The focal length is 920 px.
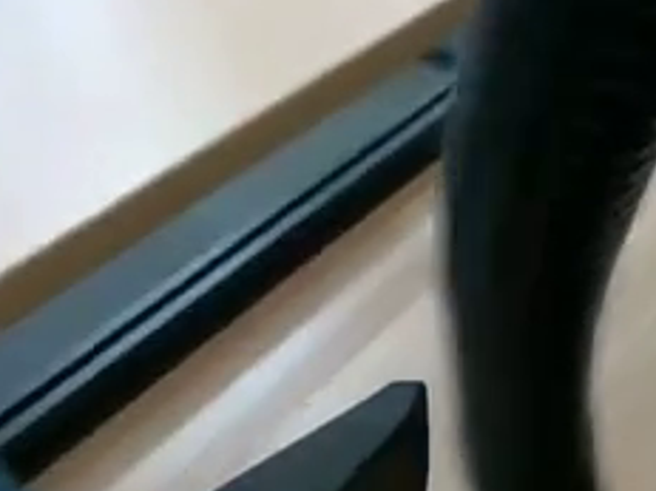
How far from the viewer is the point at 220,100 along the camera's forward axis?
543mm

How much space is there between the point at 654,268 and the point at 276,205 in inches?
6.26

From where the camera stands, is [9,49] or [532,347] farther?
[9,49]

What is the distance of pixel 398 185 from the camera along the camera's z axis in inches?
16.22

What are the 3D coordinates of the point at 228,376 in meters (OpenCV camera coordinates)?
(-0.034, 0.047, 0.348)

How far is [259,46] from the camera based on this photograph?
58.6cm

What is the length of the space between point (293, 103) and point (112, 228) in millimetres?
123

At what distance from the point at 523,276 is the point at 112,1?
0.65m

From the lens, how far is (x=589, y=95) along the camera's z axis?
6.4 cm

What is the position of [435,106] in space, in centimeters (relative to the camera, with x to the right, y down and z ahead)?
(5.1, -6.5, 43.5)

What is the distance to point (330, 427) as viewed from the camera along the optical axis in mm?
92

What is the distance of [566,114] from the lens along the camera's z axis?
65 mm

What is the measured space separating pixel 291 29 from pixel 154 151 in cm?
13.6

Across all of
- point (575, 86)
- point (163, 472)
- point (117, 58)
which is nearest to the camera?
point (575, 86)

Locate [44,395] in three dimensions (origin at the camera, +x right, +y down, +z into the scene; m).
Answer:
(-0.096, 0.053, 0.352)

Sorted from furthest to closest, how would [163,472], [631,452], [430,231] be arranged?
1. [430,231]
2. [163,472]
3. [631,452]

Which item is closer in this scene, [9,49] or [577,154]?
[577,154]

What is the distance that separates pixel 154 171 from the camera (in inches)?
19.50

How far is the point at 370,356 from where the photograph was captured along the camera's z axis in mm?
336

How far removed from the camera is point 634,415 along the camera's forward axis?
283 mm

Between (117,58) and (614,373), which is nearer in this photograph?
(614,373)

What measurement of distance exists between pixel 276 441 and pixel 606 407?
0.11 meters

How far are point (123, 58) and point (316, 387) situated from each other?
1.129 ft
